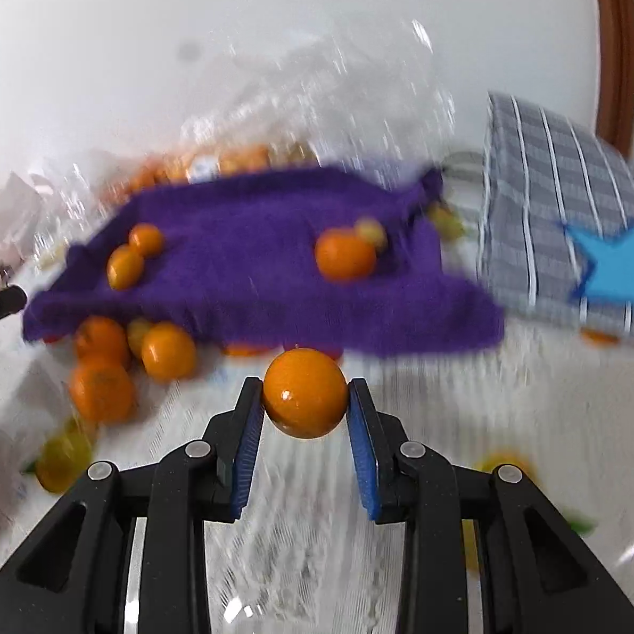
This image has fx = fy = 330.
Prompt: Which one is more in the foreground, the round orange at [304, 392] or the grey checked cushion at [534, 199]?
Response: the round orange

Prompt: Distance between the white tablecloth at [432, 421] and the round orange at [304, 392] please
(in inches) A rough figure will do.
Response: 3 inches

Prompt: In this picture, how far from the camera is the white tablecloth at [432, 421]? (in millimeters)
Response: 147 millimeters

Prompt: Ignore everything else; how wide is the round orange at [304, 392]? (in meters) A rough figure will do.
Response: 0.03 meters

